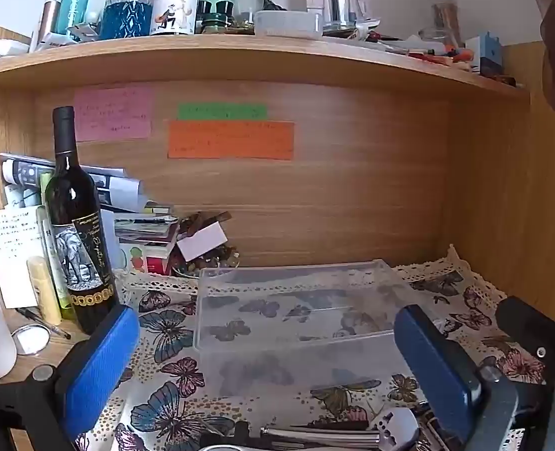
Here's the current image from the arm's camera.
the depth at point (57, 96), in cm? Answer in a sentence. From the lens, point (57, 96) is about 39.2 centimetres away.
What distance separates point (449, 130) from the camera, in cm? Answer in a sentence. In camera coordinates, point (449, 130) has a depth of 51.5 centimetres.
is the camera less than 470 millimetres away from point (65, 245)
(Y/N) Y
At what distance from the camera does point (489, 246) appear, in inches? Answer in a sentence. Looking through the camera, point (489, 246) is about 16.9 inches away.
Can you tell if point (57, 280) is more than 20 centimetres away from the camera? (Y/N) Y
